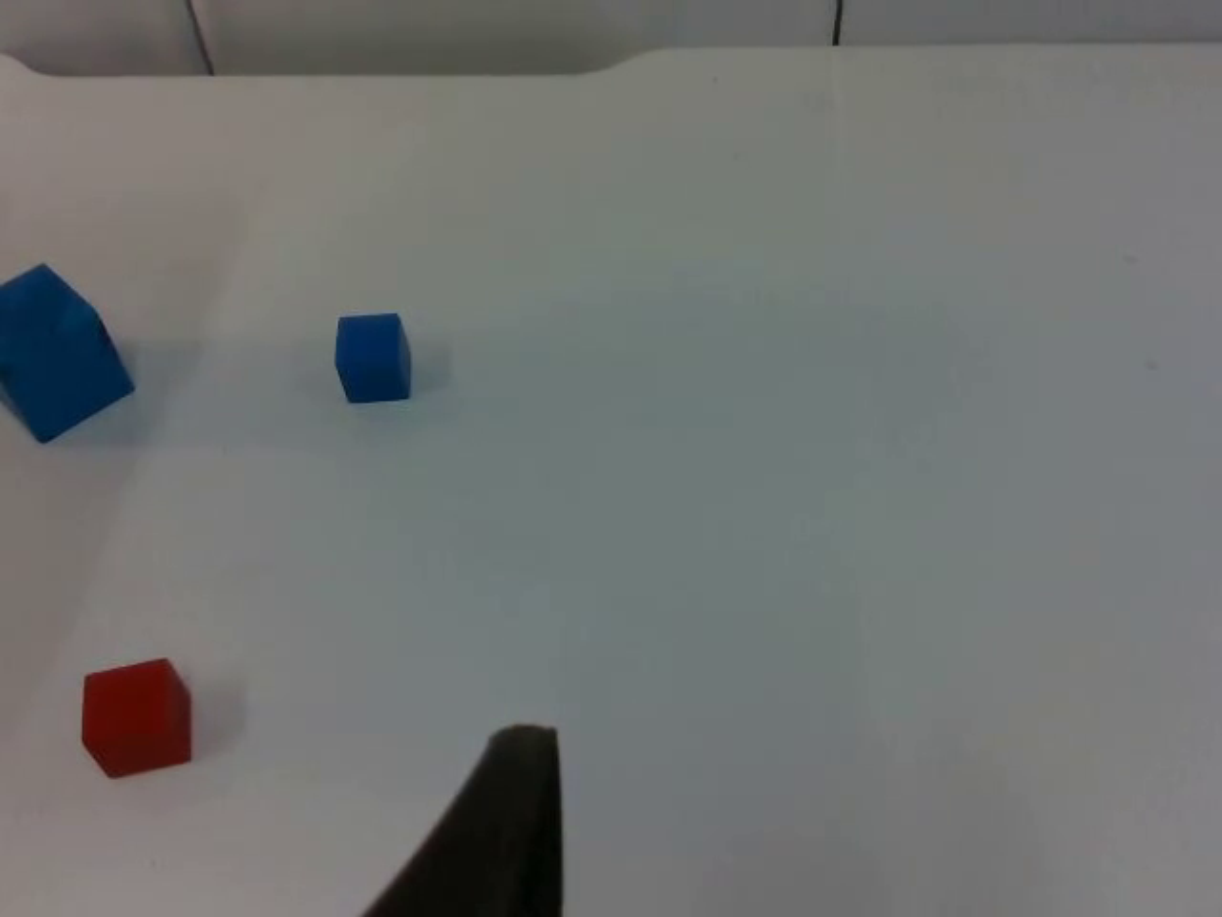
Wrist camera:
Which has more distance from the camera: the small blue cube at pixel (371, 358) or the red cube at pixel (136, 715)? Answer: the small blue cube
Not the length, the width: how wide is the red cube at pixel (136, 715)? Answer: 3.9 cm
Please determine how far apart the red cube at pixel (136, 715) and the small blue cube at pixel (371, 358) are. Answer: 18.8 cm
